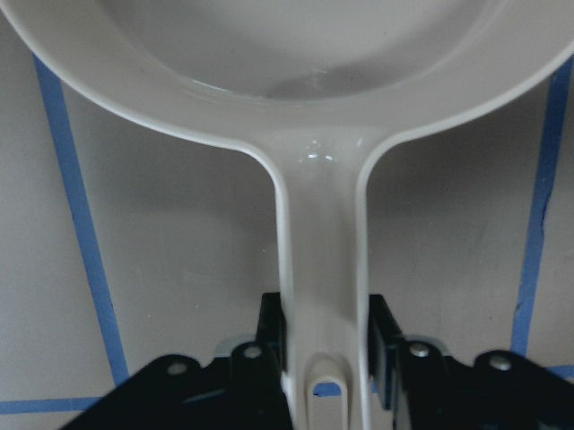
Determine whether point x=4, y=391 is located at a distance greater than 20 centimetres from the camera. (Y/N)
Y
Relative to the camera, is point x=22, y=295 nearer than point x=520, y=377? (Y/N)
N
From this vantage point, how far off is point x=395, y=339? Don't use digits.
twelve centimetres
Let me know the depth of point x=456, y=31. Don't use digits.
eighteen centimetres
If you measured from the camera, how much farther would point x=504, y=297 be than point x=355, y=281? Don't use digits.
nine centimetres
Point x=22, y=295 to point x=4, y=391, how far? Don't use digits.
seven centimetres
